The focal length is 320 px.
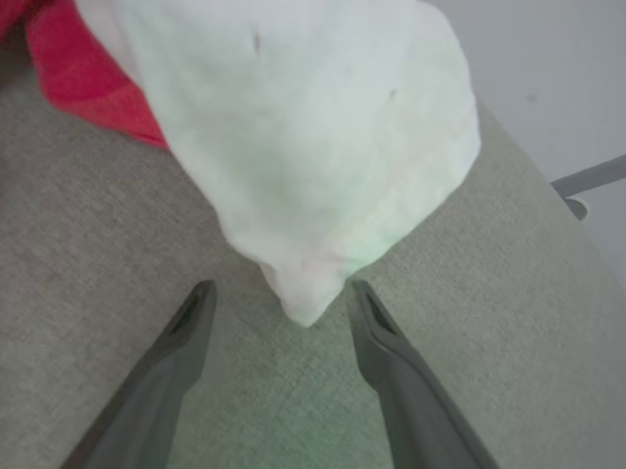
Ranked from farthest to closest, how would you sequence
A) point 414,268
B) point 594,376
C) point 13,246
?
point 594,376, point 414,268, point 13,246

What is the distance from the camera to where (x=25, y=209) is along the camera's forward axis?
9.0 cm

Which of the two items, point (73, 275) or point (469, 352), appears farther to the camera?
point (469, 352)

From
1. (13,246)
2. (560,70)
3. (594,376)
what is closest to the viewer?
(13,246)

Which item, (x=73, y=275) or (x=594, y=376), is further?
(x=594, y=376)

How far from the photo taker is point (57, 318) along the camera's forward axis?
0.089 metres

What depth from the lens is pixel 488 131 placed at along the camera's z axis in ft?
0.722

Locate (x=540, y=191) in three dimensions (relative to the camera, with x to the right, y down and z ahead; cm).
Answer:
(15.4, -2.9, 23.6)

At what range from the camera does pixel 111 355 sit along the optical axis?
94 millimetres

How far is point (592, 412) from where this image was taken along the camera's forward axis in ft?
0.686

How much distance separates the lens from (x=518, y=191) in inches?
8.66

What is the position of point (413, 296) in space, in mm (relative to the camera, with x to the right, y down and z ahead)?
(45, 28, 153)

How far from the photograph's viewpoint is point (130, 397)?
60 millimetres

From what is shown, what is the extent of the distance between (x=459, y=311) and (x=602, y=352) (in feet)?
0.470

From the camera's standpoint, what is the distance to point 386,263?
0.149 m

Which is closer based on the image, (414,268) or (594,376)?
(414,268)

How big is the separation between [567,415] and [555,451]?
23mm

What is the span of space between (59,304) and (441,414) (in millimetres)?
107

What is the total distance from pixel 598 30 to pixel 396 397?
0.366 m

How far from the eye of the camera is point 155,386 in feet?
0.212

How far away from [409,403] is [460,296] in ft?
0.371

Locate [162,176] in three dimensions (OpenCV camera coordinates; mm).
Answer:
(-55, -21, 111)

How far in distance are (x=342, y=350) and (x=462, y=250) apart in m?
0.089
